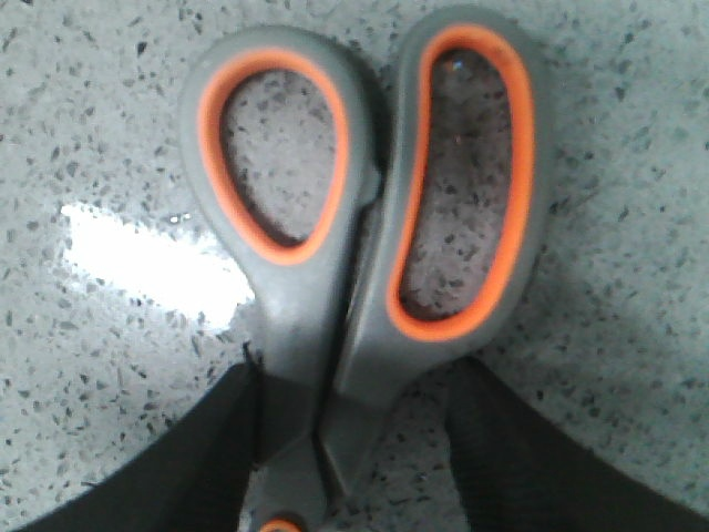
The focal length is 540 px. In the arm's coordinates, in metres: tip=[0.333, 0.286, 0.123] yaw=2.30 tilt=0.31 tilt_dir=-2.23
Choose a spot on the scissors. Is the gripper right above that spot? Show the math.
Scissors: at (301, 410)
Going straight down, the gripper lands at: (361, 401)
Offset right in the image ≈ -0.013 m
Offset up in the image ≈ -0.001 m
Image right, in the arm's axes = (cos(yaw), sin(yaw)) = (cos(2.30), sin(2.30)) = (-0.666, 0.746)
Image up, in the arm's axes = (-sin(yaw), cos(yaw)) = (-0.746, -0.666)
Move = offset right × image right + offset up × image up = -0.013 × (-0.666, 0.746) + (-0.001) × (-0.746, -0.666) = (0.009, -0.009) m
Target = tip + move = (0.333, 0.286) + (0.009, -0.009) = (0.342, 0.277) m
Distance to move = √(0.009² + (-0.009)²) = 0.013 m
Lined up (within 0.02 m)? 0.013 < 0.02, so yes
